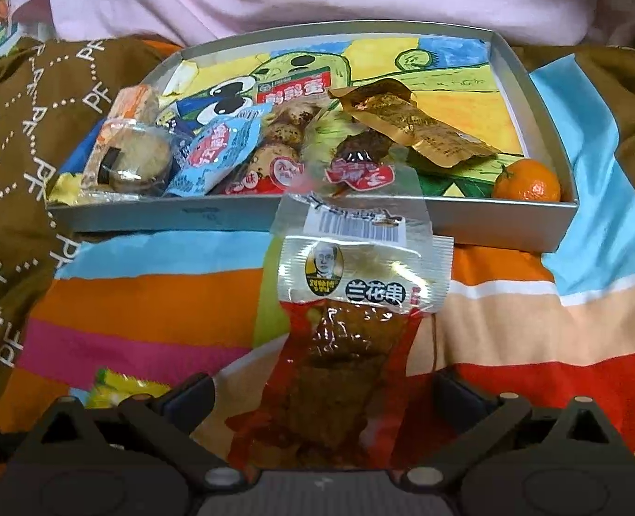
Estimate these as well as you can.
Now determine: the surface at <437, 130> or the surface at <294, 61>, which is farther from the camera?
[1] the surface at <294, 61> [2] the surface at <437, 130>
[1]
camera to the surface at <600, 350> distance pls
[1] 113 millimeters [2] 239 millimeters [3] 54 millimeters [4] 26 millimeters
[1]
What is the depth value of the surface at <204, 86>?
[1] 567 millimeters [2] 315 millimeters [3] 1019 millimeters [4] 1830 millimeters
[2]
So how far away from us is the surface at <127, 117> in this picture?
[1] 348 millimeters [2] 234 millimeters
[2]
